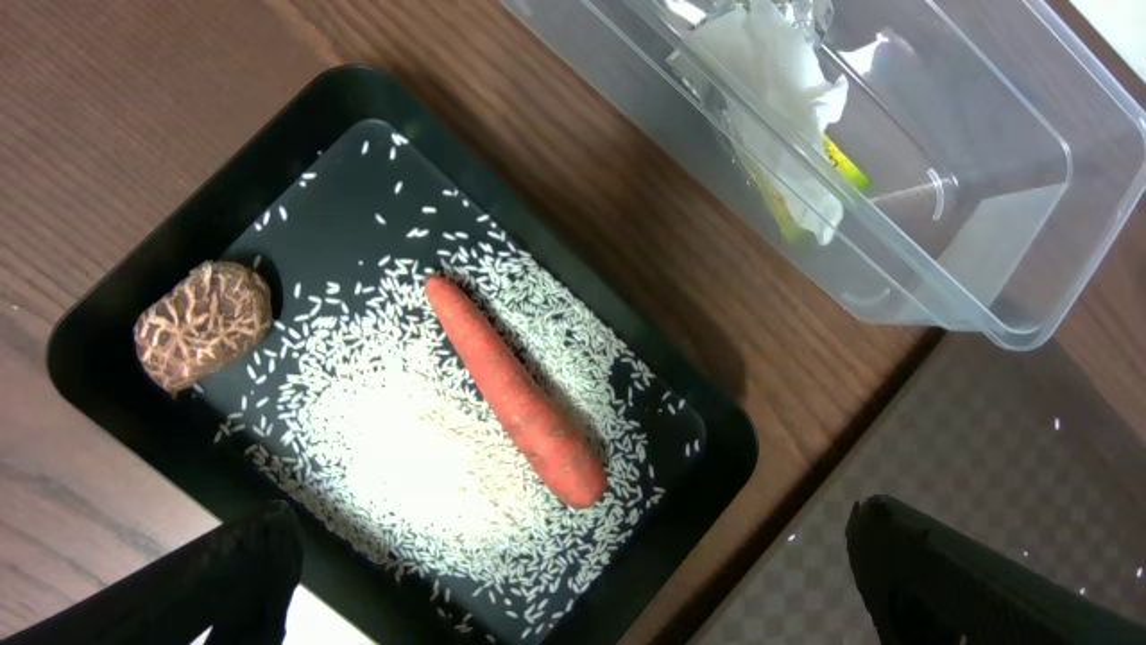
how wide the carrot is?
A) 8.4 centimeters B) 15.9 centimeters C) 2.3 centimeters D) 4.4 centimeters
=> C
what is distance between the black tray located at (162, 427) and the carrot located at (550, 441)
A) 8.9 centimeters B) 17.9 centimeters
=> B
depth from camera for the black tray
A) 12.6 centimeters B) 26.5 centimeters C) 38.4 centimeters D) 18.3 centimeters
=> B
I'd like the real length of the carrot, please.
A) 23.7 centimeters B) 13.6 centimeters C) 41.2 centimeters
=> B
